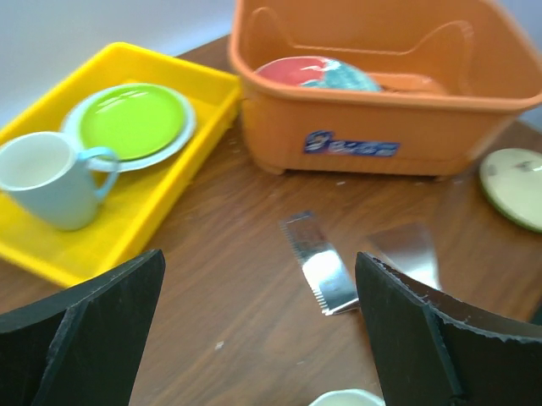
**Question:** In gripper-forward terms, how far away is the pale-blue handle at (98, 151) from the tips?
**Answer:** 20.9 cm.

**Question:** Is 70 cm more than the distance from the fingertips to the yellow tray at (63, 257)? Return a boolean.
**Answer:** True

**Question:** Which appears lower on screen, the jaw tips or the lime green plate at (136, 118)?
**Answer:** The jaw tips.

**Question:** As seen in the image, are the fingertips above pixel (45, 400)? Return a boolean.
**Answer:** True.

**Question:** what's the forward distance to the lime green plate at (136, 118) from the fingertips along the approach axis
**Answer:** 33.3 cm.

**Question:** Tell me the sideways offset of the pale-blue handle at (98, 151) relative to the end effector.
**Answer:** Left: 18.8 cm.

